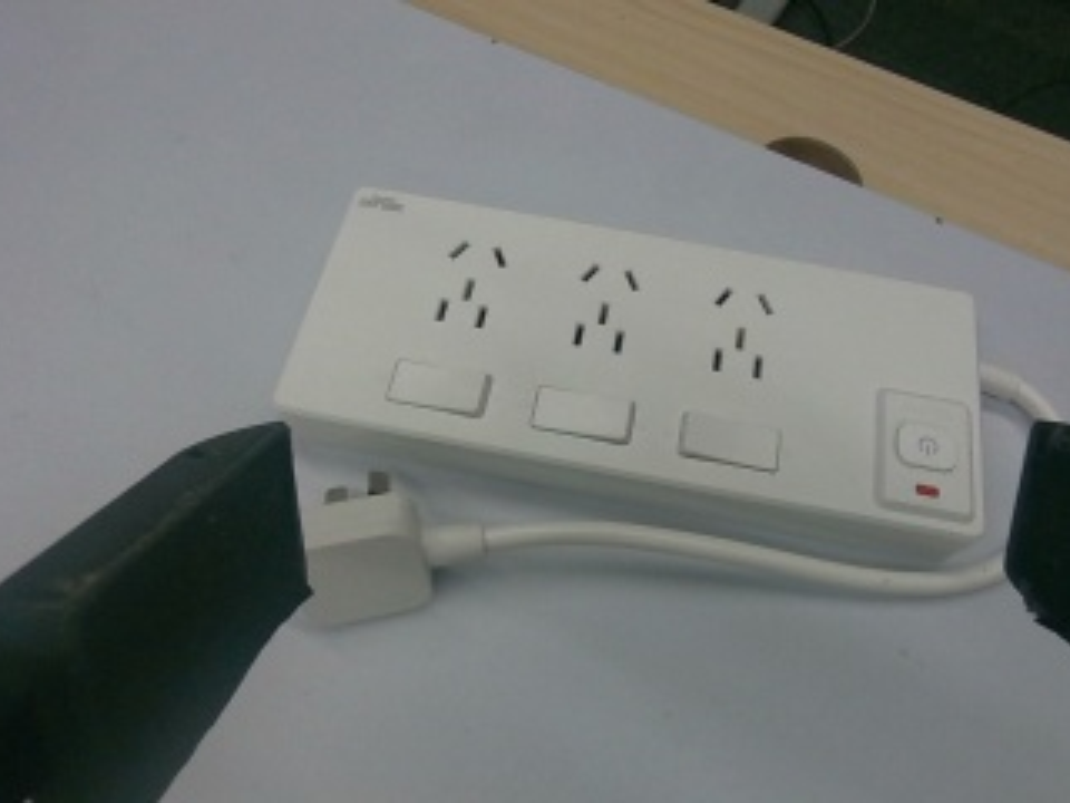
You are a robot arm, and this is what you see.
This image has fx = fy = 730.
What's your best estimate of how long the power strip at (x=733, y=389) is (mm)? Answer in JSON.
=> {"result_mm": 209}
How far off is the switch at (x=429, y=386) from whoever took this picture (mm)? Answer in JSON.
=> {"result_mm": 218}
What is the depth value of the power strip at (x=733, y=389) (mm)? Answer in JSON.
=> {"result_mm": 223}
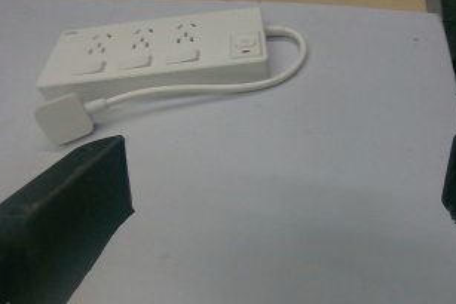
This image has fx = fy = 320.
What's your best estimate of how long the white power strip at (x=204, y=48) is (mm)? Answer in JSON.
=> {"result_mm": 210}
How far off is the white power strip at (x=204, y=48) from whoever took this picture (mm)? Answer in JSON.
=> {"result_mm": 300}
